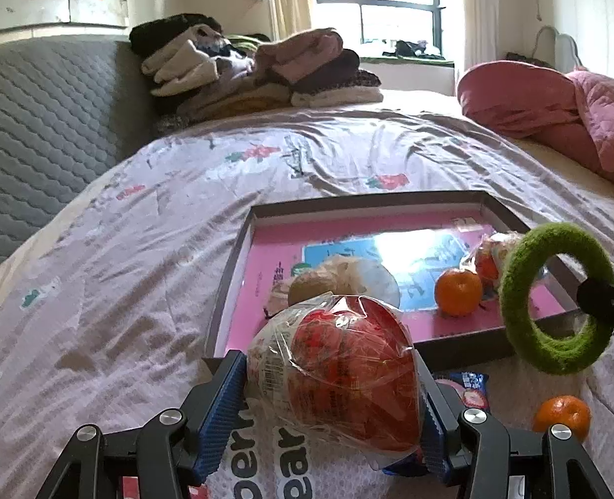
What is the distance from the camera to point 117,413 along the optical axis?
170mm

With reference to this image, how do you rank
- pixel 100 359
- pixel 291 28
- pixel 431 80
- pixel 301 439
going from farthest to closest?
pixel 431 80
pixel 291 28
pixel 100 359
pixel 301 439

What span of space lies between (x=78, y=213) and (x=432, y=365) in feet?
2.206

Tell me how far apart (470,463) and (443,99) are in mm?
1509

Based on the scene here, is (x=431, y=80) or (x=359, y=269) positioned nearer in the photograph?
(x=359, y=269)

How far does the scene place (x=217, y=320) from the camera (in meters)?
0.215

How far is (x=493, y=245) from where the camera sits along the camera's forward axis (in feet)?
0.717

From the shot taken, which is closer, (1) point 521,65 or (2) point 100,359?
(2) point 100,359

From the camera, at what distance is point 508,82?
650 mm

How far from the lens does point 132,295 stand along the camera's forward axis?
0.278 m

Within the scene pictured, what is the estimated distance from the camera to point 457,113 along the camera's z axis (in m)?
0.863

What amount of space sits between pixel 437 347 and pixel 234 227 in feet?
0.926

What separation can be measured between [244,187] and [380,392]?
44.0 cm

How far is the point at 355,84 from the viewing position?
1.136 meters

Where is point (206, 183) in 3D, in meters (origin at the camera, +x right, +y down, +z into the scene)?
(-0.176, -0.117, 0.511)

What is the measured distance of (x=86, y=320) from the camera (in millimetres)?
255

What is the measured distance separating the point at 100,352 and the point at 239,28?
2802 mm

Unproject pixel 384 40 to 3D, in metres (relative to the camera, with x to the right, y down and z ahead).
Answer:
(0.715, -2.078, 2.445)

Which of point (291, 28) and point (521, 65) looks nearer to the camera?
point (521, 65)

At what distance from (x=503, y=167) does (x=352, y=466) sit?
568 mm

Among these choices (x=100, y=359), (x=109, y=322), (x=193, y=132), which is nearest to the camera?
(x=100, y=359)

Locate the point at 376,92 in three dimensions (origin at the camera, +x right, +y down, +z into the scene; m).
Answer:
(0.280, -0.669, 1.153)

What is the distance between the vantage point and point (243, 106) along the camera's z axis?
1156 mm
